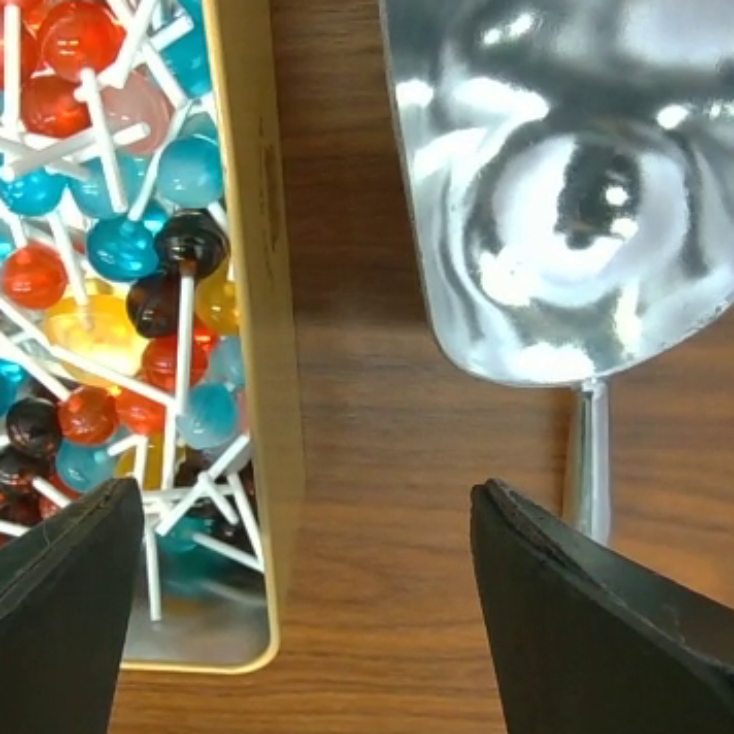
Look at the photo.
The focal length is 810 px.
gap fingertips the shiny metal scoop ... 88 millimetres
